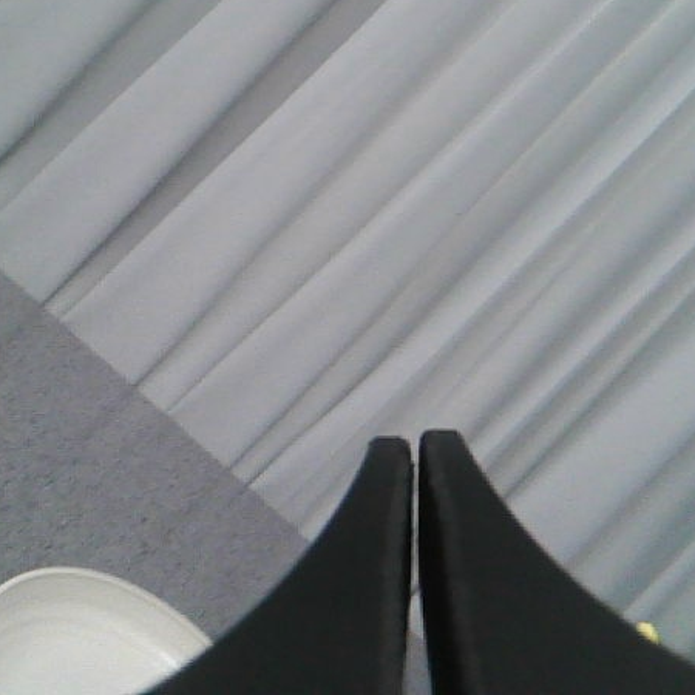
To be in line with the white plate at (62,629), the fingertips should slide 0.173 meters left.
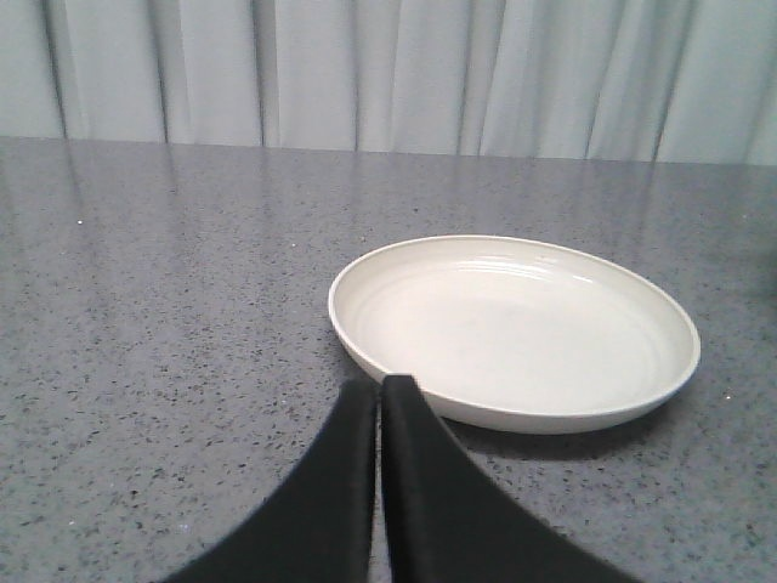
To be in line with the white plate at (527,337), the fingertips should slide 0.089 meters right.
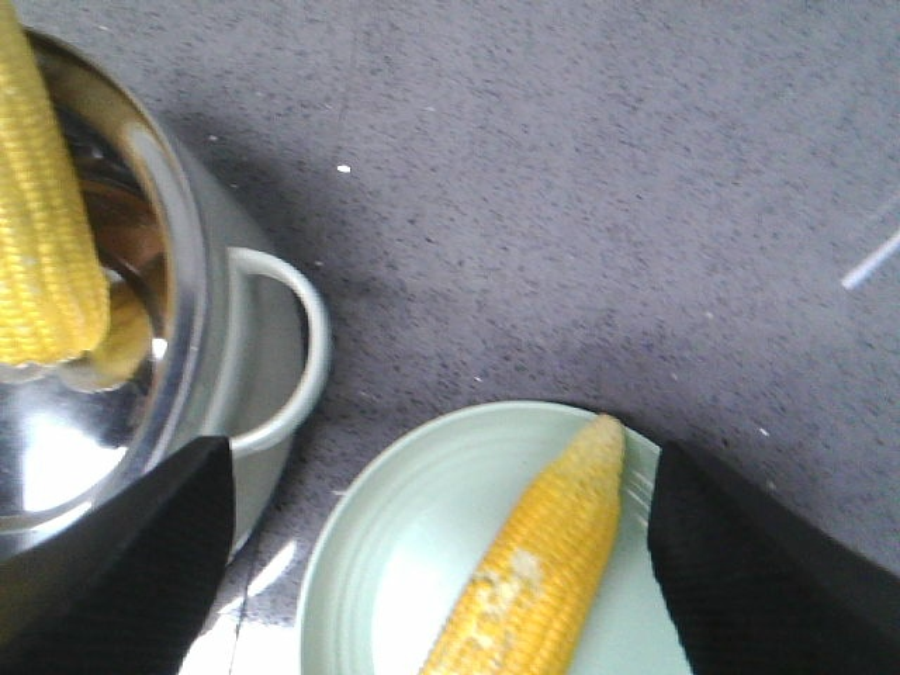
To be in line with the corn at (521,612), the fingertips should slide 0.030 meters right.
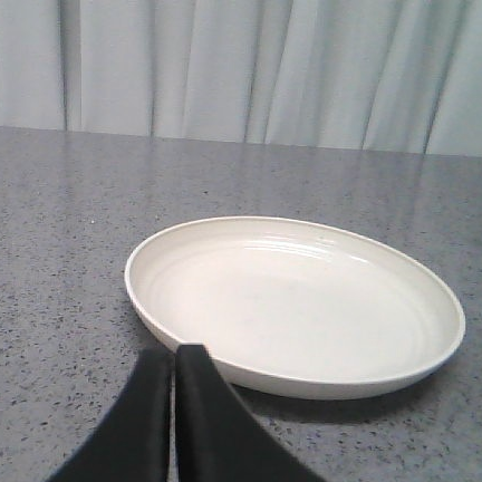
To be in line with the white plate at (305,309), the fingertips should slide 0.087 meters right.
